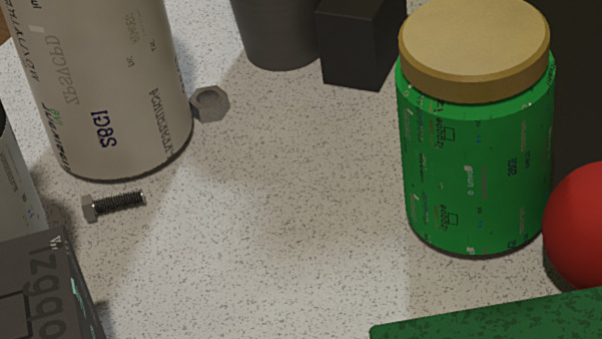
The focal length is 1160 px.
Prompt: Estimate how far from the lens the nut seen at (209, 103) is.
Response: 65 centimeters

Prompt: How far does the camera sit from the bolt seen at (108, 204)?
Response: 59 centimeters

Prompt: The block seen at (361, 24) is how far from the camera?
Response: 61 centimeters

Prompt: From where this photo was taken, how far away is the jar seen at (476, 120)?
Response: 48 centimeters

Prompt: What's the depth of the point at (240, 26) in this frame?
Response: 66 centimeters

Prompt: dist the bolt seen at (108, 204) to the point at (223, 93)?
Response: 10 centimeters

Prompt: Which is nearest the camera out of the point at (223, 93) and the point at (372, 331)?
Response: the point at (372, 331)

